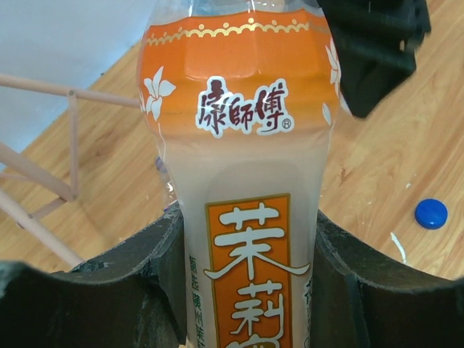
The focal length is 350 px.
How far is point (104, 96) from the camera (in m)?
0.480
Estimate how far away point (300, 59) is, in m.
0.079
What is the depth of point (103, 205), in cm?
50.2
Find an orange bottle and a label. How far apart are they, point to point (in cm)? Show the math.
Orange bottle: pixel (240, 71), depth ~ 7.5 cm
Label: pixel (252, 271), depth ~ 9.2 cm
Gap in the image plane ~ 4.9 cm
Depth gap = 9.2 - 7.5 = 1.7 cm
Distance = sqrt(gap in the image plane**2 + depth gap**2) = sqrt(4.9**2 + 1.7**2) = 5.2 cm
